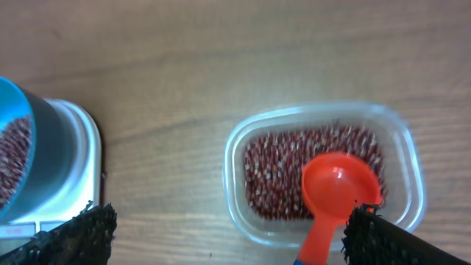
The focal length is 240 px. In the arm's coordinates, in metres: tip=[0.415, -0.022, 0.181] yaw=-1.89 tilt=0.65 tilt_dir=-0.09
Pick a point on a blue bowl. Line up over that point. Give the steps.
Blue bowl: pixel (49, 155)
Where the gripper would land: (260, 195)
Gap right in the picture ≈ -0.211 m
Gap up in the picture ≈ 0.039 m
Picture right, in the arm's axes = (cos(yaw), sin(yaw)) = (cos(-1.89), sin(-1.89)) = (-0.314, -0.949)
Picture up, in the arm's axes = (-sin(yaw), cos(yaw)) = (0.949, -0.314)
Move = gap right · picture right + gap up · picture up = -0.211 · (-0.314, -0.949) + 0.039 · (0.949, -0.314) = (0.103, 0.188) m
New position = tip + move = (0.415, -0.022) + (0.103, 0.188) = (0.518, 0.166) m
Length of the move = √(0.103² + 0.188²) = 0.214 m
Lined up before the move (within 0.02 m)? 0.214 ≥ 0.02, so no
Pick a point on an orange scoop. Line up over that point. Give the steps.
Orange scoop: pixel (339, 181)
Where the gripper would land: (260, 195)
Gap right in the picture ≈ 0.076 m
Gap up in the picture ≈ 0.015 m
Picture right, in the arm's axes = (cos(yaw), sin(yaw)) = (cos(-1.89), sin(-1.89)) = (-0.314, -0.949)
Picture up, in the arm's axes = (-sin(yaw), cos(yaw)) = (0.949, -0.314)
Move = gap right · picture right + gap up · picture up = 0.076 · (-0.314, -0.949) + 0.015 · (0.949, -0.314) = (-0.010, -0.077) m
New position = tip + move = (0.415, -0.022) + (-0.010, -0.077) = (0.405, -0.099) m
Length of the move = √((-0.010)² + (-0.077)²) = 0.078 m
Lined up before the move (within 0.02 m)? 0.078 ≥ 0.02, so no
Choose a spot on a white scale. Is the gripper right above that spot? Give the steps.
White scale: pixel (79, 191)
Where the gripper would land: (260, 195)
Gap right in the picture ≈ -0.227 m
Gap up in the picture ≈ 0.001 m
Picture right, in the arm's axes = (cos(yaw), sin(yaw)) = (cos(-1.89), sin(-1.89)) = (-0.314, -0.949)
Picture up, in the arm's axes = (-sin(yaw), cos(yaw)) = (0.949, -0.314)
Move = gap right · picture right + gap up · picture up = -0.227 · (-0.314, -0.949) + 0.001 · (0.949, -0.314) = (0.072, 0.215) m
New position = tip + move = (0.415, -0.022) + (0.072, 0.215) = (0.487, 0.193) m
Length of the move = √(0.072² + 0.215²) = 0.227 m
Lined up (within 0.02 m)? 0.227 ≥ 0.02, so no
